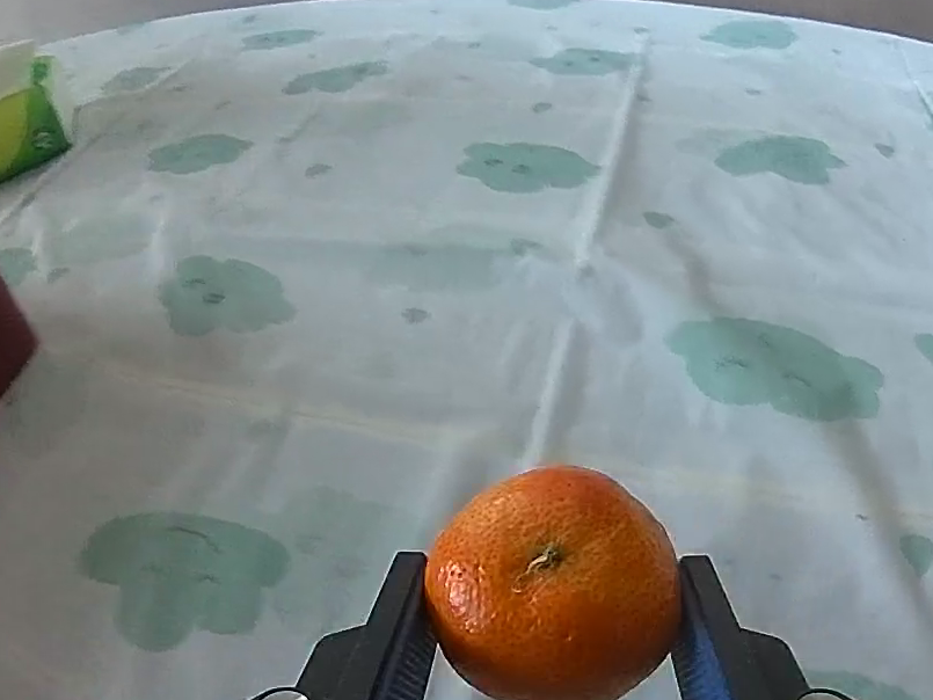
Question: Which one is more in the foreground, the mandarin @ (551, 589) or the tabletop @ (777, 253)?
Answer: The mandarin

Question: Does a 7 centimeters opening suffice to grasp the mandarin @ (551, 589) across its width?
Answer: Yes

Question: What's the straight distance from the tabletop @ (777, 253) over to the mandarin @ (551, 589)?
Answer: Approximately 20.6 centimeters

